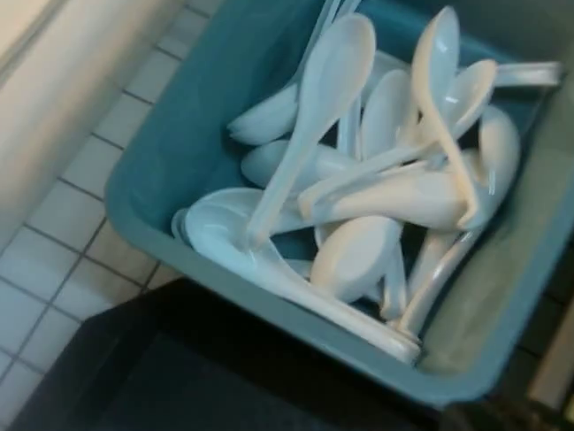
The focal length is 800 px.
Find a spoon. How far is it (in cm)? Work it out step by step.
Pixel: (339, 64)
Edge pixels: (266, 238), (359, 15)
Size in the image = √((359 - 266)² + (238 - 15)²) = 242 px
Physical size ≈ 14.4 cm
Distance = focal length × physical size / size in the image = 800 × 14.4 / 242 = 47.6 cm
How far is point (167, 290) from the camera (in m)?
0.475
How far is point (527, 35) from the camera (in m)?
0.511
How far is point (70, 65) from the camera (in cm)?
38.4
